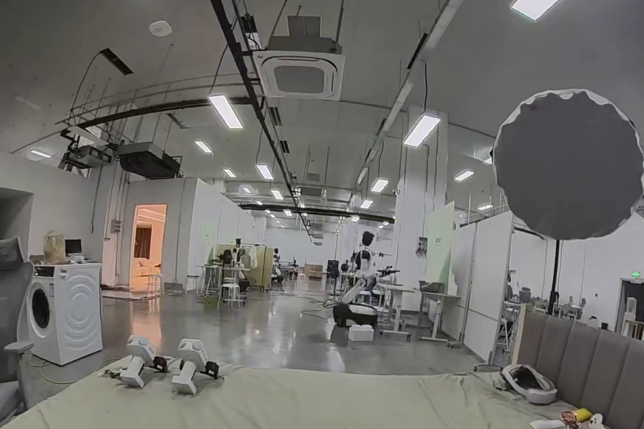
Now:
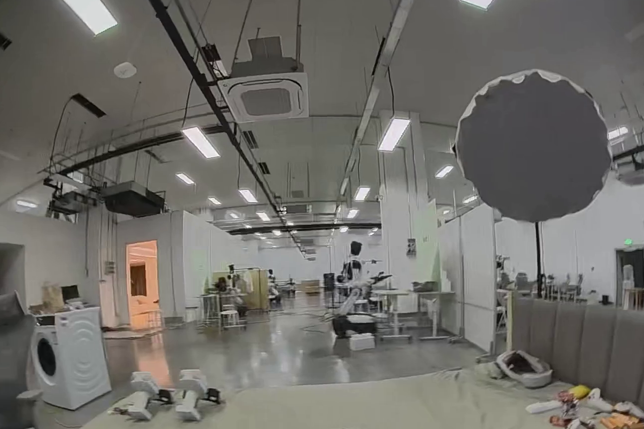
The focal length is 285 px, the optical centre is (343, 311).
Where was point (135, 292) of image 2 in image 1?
[137, 254]
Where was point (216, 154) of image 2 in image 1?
[239, 125]
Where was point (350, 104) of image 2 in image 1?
[380, 95]
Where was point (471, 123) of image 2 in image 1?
[513, 130]
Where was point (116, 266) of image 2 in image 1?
[122, 226]
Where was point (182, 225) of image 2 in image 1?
[194, 192]
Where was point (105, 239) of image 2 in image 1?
[115, 198]
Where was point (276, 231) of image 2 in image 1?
[287, 211]
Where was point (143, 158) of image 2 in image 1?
[164, 121]
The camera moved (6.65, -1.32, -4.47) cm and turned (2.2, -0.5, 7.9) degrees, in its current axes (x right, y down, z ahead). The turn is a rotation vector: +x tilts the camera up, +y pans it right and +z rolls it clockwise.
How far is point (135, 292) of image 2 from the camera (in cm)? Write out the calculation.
Same point in image 1: (137, 254)
Lens distortion: too large to triangulate
Depth ≈ 617.2 cm
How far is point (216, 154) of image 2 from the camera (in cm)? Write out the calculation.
Same point in image 1: (239, 125)
Lens distortion: too large to triangulate
Depth ≈ 431.3 cm
